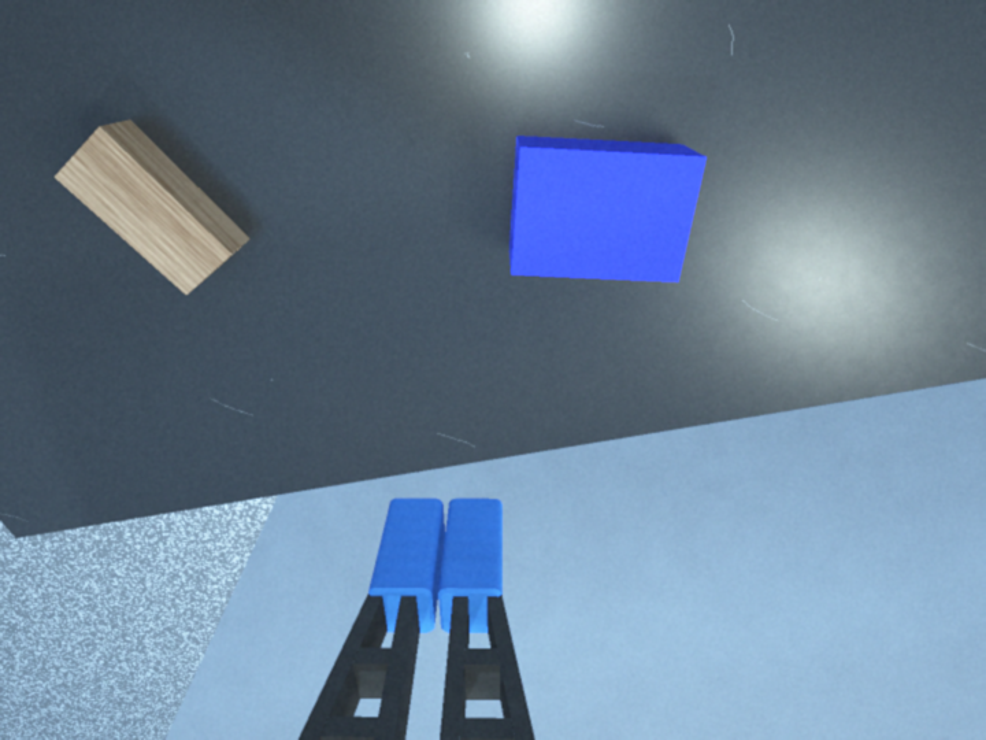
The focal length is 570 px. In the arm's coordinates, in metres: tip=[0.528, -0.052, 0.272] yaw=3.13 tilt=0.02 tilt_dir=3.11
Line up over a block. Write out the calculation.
Block: pixel (601, 207)
Going straight down, the gripper lands at: (472, 216)
Offset right in the image ≈ 0.057 m
Offset up in the image ≈ 0.013 m
Image right, in the arm's axes = (cos(yaw), sin(yaw)) = (cos(3.13), sin(3.13)) = (-1.000, 0.012)
Image up, in the arm's axes = (-sin(yaw), cos(yaw)) = (-0.012, -1.000)
Move = offset right × image right + offset up × image up = 0.057 × (-1.000, 0.012) + 0.013 × (-0.012, -1.000) = (-0.057, -0.012) m
Target = tip + move = (0.528, -0.052) + (-0.057, -0.012) = (0.471, -0.064) m
Distance to move = √((-0.057)² + (-0.012)²) = 0.058 m
Lined up before moving (within 0.02 m)? 0.058 ≥ 0.02, so no
